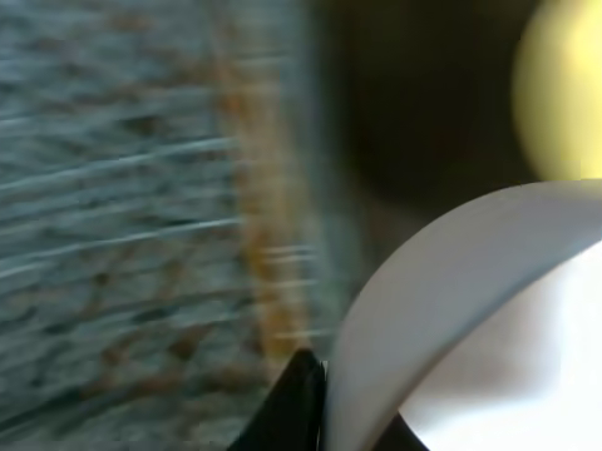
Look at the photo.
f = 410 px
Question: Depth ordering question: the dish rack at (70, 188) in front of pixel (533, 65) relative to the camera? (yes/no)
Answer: no

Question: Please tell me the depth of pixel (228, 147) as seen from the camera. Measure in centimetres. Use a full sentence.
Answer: The distance from the camera to pixel (228, 147) is 27.1 cm.

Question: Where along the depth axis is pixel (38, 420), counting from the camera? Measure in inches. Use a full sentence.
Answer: Relative to the camera, pixel (38, 420) sits at a depth of 11.2 in.

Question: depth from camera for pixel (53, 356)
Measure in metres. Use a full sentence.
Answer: From the viewpoint of this photo, pixel (53, 356) is 0.290 m away.

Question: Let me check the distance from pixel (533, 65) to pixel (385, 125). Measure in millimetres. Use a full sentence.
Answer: The 3D distance between pixel (533, 65) and pixel (385, 125) comes to 97 mm.

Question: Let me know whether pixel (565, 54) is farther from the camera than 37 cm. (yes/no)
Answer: no

